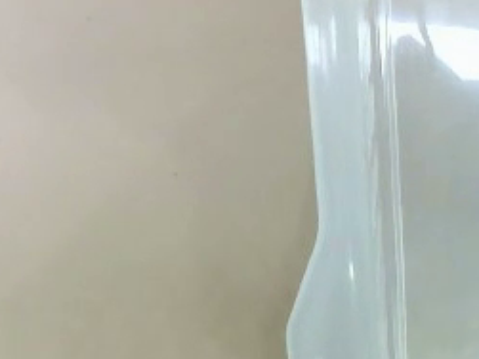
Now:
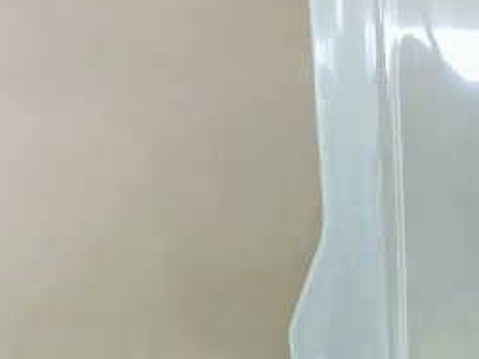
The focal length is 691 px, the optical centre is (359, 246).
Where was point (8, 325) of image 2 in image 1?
out of view
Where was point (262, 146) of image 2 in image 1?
[75, 80]
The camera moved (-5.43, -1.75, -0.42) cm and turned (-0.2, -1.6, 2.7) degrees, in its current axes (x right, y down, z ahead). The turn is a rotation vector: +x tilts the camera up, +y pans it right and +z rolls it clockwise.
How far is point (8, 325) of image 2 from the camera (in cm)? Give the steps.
Same point in image 1: out of view, so can't triangulate
Depth ≈ 22.8 cm
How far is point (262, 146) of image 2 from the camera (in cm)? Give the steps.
Same point in image 1: (75, 80)
Lens distortion: too large to triangulate
Depth ≈ 19.9 cm
